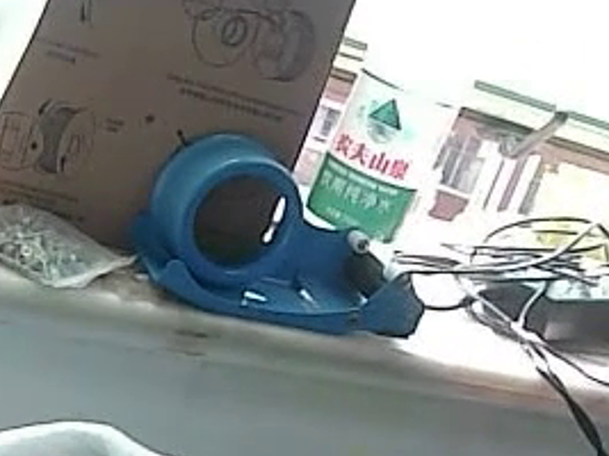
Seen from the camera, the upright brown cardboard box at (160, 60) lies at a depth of 0.56 m.
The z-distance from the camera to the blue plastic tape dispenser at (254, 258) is 0.59 m.
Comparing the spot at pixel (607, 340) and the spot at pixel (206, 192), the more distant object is the spot at pixel (607, 340).
